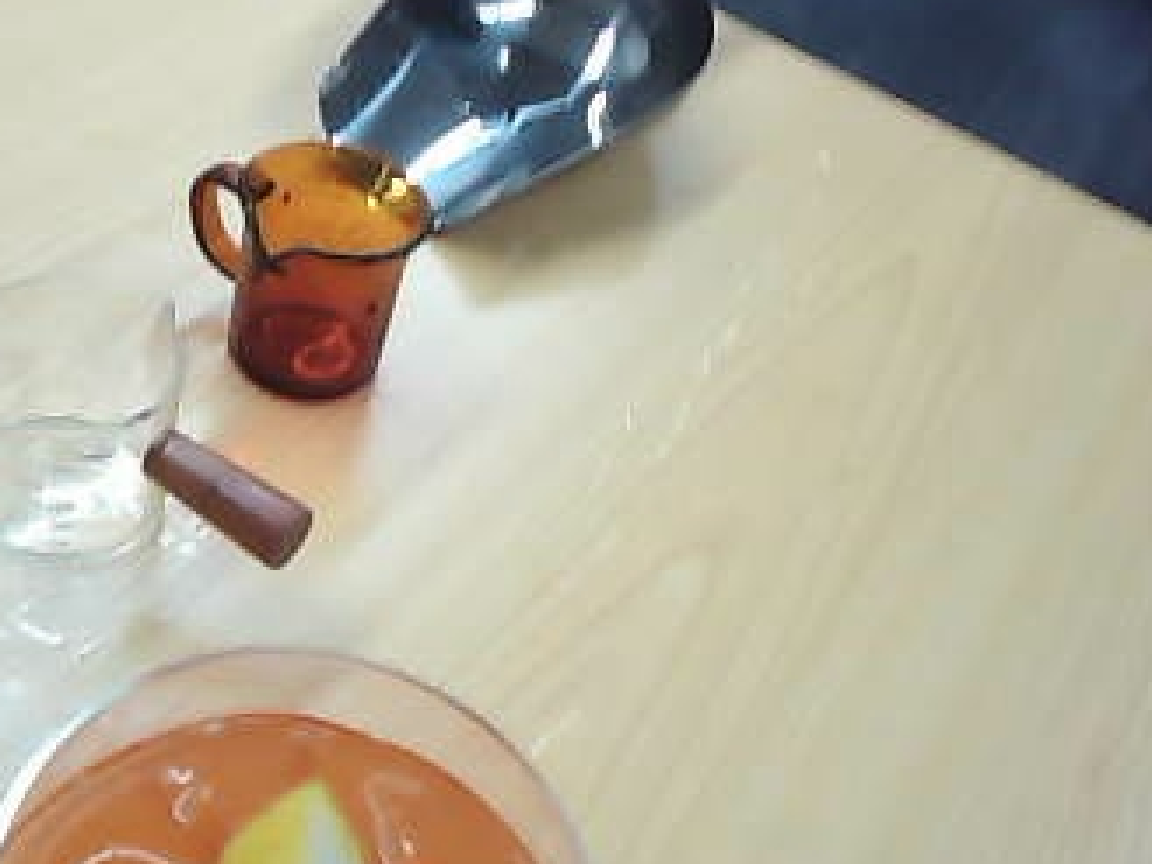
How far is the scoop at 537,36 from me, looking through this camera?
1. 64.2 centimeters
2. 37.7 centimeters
1.
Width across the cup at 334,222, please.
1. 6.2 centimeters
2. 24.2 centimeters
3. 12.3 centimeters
1.
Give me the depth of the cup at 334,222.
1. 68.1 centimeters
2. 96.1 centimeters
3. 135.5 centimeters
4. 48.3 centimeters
4.
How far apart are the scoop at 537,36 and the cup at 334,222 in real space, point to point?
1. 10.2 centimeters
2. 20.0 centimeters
2.
